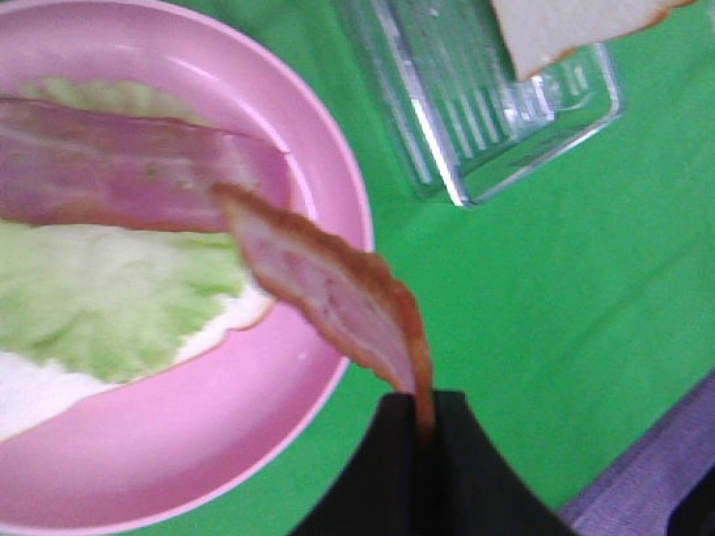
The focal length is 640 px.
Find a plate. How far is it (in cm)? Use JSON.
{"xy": [144, 451], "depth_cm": 27.7}
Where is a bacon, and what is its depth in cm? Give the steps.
Location: (73, 165)
Edge pixels: (142, 227), (146, 119)
Size in the image = sqrt((146 - 142)^2 + (227 - 119)^2) = 108 px
Actual size: about 4.2 cm
Depth = focal length * actual size / size in the image = 640 * 4.2 / 108 = 24.9 cm
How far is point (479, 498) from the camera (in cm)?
8.2
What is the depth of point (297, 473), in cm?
32.3
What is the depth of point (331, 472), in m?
0.333
